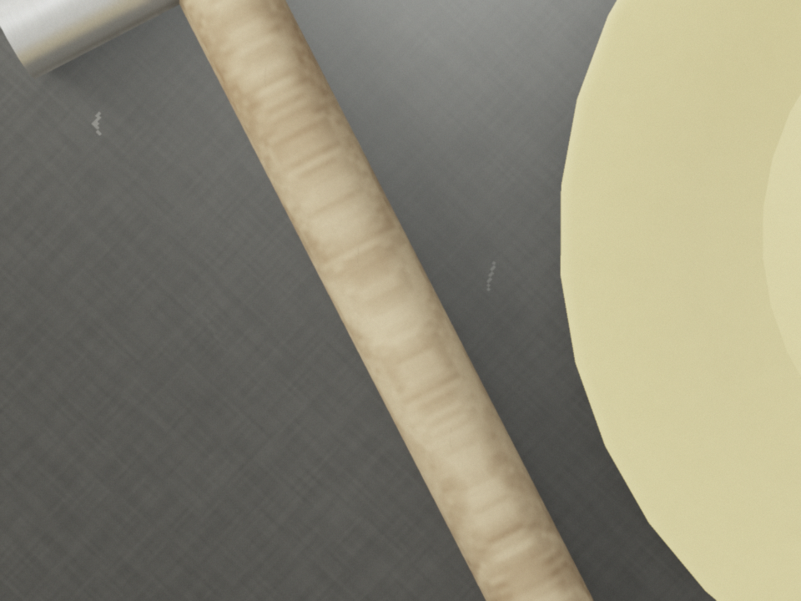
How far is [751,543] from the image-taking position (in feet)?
1.855

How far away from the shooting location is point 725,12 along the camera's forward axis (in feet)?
1.859

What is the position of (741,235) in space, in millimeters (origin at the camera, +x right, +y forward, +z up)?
(90, 575, 17)

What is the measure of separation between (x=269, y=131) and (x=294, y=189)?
1.6cm

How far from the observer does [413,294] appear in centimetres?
55.8

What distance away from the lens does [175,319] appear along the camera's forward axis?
582 mm

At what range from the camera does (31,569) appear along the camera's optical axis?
1.913 ft

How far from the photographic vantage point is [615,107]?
560 millimetres

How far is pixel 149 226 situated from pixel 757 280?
16.2 cm

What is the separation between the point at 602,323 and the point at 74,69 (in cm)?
15.5

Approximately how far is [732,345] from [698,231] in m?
0.031

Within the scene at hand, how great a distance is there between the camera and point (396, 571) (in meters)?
0.583

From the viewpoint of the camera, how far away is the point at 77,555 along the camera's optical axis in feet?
1.913

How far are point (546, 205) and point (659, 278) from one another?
0.037m

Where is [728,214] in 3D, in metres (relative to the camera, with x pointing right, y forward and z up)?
(0.086, 0.574, 0.023)

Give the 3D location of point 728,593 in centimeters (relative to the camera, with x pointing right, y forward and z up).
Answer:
(8.4, 56.0, -7.5)

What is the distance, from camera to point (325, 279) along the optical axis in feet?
1.846

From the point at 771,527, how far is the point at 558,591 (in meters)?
0.059
